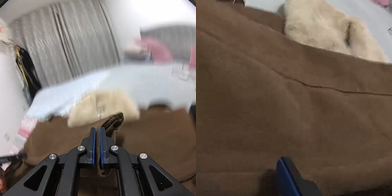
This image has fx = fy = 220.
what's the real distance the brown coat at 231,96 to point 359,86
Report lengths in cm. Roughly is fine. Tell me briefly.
I get 14 centimeters.

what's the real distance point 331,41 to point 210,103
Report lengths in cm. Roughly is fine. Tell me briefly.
I get 24 centimeters.

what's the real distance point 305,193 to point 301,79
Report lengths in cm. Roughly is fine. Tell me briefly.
I get 12 centimeters.

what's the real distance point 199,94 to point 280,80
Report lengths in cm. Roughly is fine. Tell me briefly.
I get 7 centimeters.

